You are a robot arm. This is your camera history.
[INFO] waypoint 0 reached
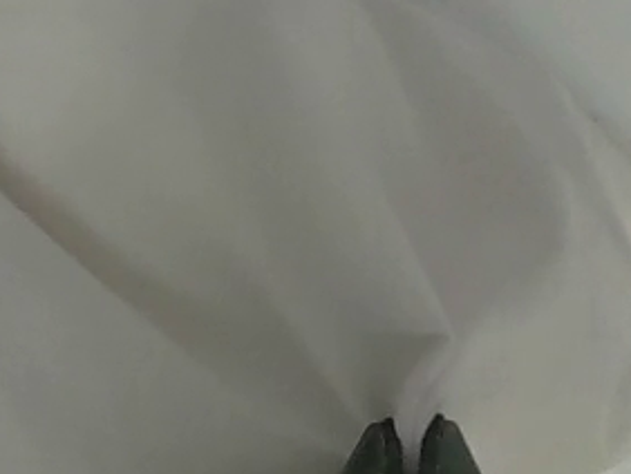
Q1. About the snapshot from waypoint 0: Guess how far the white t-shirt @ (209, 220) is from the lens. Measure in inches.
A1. 8.9 inches

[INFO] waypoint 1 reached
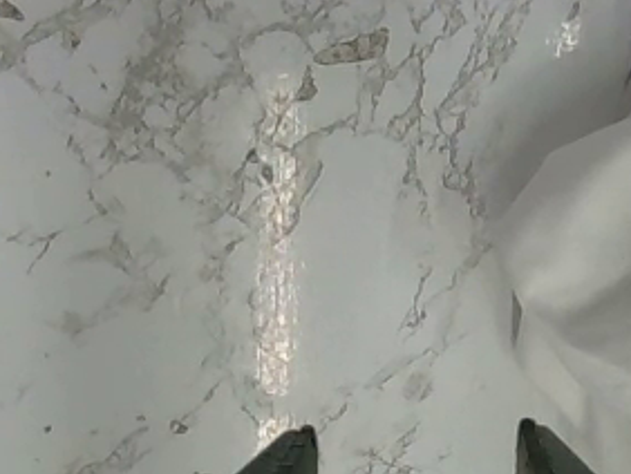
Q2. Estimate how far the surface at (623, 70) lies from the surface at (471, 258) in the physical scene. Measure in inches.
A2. 3.7 inches

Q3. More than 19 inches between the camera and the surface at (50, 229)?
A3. No

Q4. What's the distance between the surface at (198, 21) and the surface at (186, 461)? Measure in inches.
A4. 6.1 inches

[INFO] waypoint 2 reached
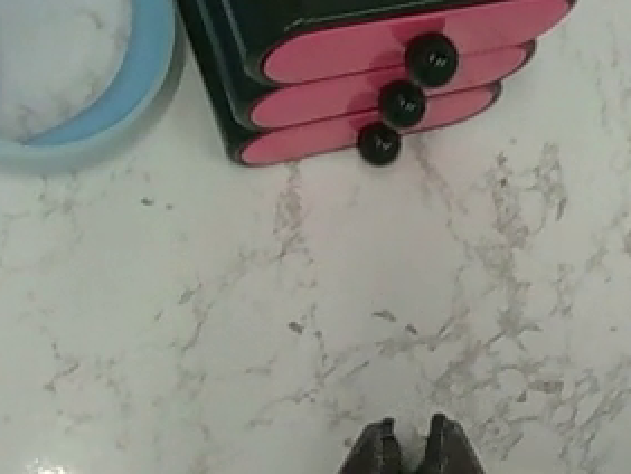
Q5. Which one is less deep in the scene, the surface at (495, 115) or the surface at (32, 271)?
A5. The surface at (32, 271)

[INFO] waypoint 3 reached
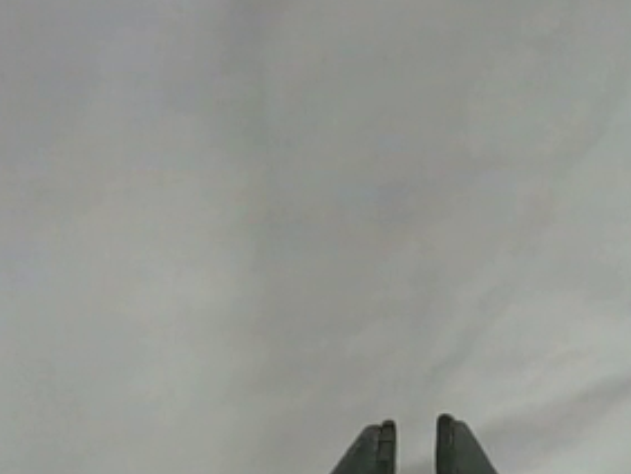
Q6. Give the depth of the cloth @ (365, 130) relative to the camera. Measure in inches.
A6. 8.1 inches

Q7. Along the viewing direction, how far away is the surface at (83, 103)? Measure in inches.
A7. 7.7 inches

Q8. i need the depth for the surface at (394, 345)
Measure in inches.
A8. 9.2 inches

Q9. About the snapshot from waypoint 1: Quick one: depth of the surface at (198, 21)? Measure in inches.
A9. 11.2 inches

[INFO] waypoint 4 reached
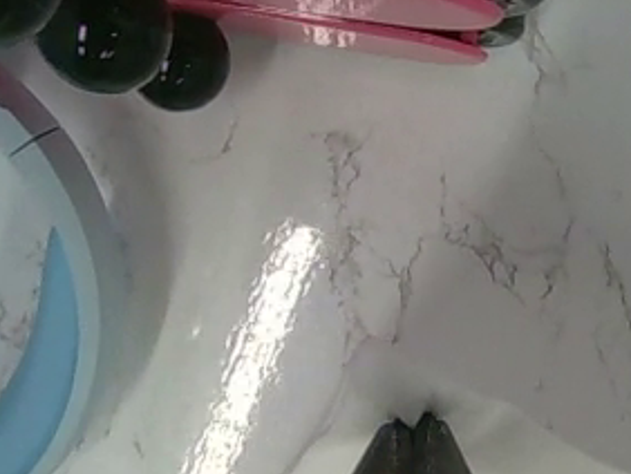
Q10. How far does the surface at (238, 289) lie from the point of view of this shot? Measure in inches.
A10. 12.3 inches

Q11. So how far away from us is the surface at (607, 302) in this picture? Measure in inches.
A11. 11.5 inches

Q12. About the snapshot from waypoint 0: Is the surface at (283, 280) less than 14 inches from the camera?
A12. Yes

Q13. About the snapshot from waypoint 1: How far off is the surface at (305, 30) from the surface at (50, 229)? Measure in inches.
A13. 4.1 inches

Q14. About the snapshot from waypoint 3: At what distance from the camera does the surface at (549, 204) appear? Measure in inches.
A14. 8.7 inches

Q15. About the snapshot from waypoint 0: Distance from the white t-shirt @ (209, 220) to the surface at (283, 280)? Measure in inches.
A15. 0.9 inches

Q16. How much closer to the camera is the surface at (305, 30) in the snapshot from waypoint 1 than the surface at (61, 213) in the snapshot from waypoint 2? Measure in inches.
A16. 11.3 inches

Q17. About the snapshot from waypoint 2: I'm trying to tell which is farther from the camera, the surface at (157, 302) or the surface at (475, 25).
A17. The surface at (157, 302)

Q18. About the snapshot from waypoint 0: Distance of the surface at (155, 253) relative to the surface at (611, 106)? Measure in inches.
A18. 6.0 inches

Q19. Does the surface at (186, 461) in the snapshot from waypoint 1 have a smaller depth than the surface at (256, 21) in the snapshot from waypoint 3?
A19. No

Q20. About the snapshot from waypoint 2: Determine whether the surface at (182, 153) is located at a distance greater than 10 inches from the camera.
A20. Yes

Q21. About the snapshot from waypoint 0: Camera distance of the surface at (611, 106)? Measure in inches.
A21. 11.0 inches

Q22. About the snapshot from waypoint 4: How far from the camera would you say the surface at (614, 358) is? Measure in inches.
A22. 11.6 inches

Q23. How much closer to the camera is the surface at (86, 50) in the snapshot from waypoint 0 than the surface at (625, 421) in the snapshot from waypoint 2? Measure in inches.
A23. 15.2 inches

